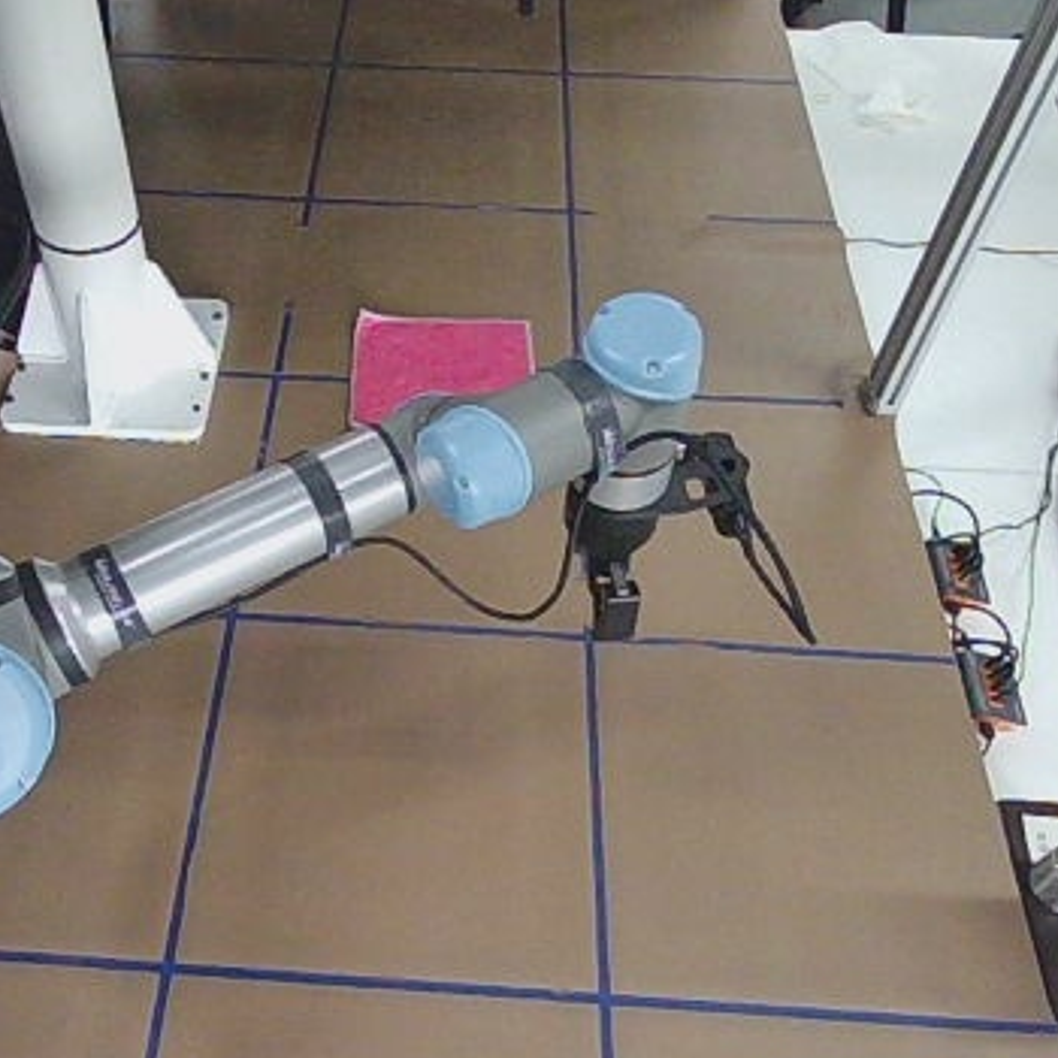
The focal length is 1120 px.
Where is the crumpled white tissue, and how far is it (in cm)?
(878, 110), 204.0 cm
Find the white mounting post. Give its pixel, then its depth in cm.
(107, 346), 136.0 cm
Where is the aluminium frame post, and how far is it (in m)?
(1041, 83), 1.072 m
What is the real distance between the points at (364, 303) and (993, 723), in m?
0.972
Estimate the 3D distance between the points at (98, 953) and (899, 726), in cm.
84.3
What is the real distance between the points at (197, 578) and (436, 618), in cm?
50.6
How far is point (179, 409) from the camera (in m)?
1.425
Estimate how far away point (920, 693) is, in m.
1.197
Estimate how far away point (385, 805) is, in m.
1.119
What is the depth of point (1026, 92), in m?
1.089
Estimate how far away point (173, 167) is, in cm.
177.1
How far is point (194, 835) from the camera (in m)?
1.101
